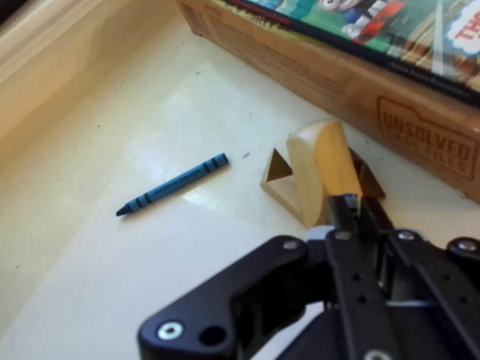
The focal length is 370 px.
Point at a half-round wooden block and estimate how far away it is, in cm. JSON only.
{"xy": [332, 160], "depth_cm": 17.3}
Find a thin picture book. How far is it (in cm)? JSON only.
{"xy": [412, 44], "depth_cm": 18.0}
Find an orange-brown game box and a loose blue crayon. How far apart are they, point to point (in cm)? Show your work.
Orange-brown game box: pixel (342, 90), depth ≈ 21.2 cm
Loose blue crayon: pixel (172, 185), depth ≈ 25.0 cm
Difference in the image plane ≈ 12.3 cm
Depth difference = 25.0 − 21.2 = 3.8 cm
Straight-line distance = √(difference in the image plane² + depth difference²) = √(12.3² + 3.8²) = 12.9 cm
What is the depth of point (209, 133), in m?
0.276
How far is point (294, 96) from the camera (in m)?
0.272
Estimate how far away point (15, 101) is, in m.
0.333
